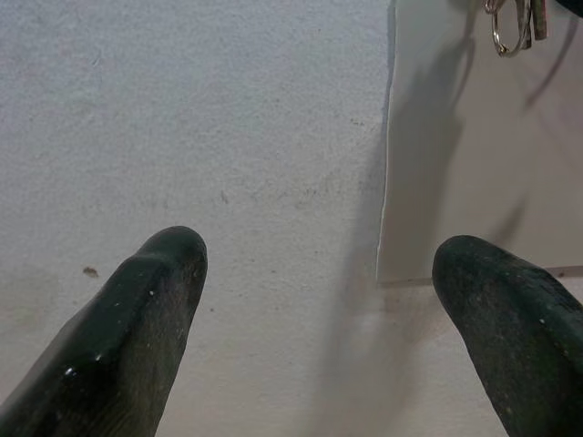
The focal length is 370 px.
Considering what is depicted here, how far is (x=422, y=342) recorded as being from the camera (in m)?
0.290

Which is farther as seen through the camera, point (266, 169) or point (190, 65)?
point (266, 169)

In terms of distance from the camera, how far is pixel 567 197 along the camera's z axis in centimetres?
24.8

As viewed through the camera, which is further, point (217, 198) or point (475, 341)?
point (217, 198)

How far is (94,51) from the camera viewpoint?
17.9 centimetres

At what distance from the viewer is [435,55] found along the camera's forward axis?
20.0cm

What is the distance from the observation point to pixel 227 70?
7.51 inches

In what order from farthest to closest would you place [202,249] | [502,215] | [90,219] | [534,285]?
[502,215] → [90,219] → [202,249] → [534,285]

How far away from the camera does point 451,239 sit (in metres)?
0.101

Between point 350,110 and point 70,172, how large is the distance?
0.158 metres

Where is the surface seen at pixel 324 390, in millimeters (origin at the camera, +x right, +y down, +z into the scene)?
(23, 139, 297)

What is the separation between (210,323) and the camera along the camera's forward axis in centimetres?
25.5

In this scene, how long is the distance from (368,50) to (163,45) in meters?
0.105

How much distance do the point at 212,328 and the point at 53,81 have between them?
17.5 centimetres

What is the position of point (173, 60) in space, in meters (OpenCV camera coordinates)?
(-0.062, -0.080, 0.185)

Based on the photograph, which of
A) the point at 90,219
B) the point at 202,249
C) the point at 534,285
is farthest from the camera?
the point at 90,219

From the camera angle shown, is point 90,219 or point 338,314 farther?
point 338,314

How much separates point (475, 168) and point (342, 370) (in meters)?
0.180

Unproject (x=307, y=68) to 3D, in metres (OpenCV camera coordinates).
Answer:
(0.006, -0.079, 0.196)

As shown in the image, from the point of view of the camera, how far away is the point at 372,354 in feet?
0.945

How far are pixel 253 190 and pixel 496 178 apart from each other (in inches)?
6.08

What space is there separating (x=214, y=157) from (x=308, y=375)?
18.5 centimetres

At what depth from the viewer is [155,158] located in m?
0.204
